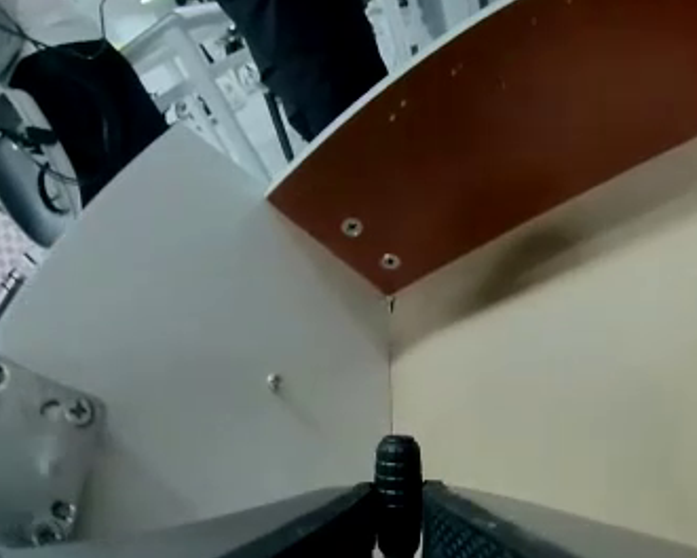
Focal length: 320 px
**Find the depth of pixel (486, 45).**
10.9 centimeters

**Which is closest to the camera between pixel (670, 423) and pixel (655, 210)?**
Pixel (670, 423)

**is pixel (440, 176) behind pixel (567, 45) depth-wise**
Yes

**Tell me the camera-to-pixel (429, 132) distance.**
13.9 centimeters

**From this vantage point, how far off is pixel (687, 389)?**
6.5 centimeters

